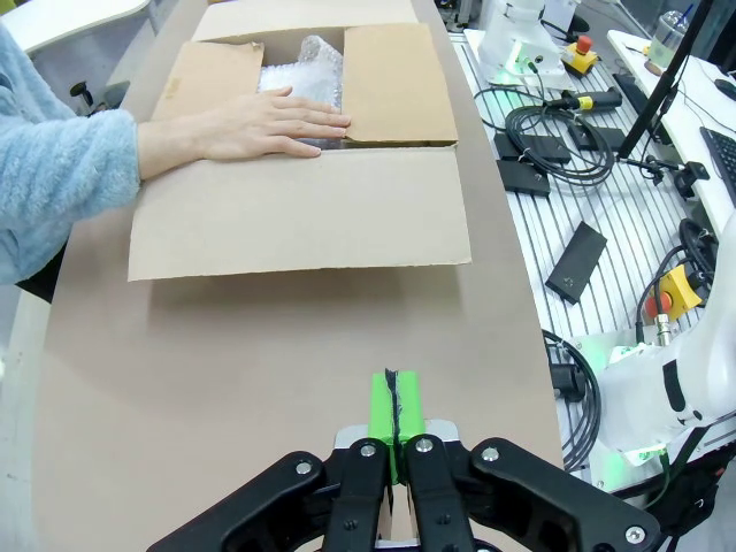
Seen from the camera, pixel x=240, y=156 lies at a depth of 39 cm.
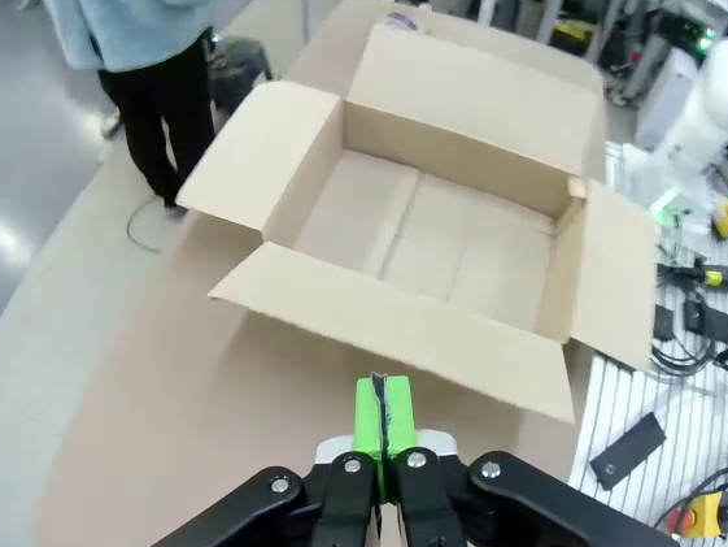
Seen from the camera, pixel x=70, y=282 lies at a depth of 151 cm.
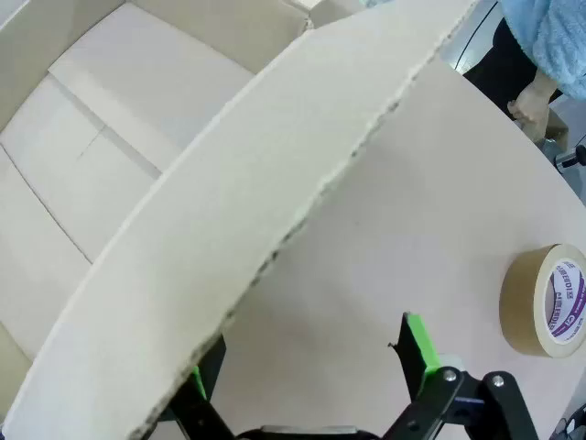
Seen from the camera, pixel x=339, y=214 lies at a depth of 27 cm.
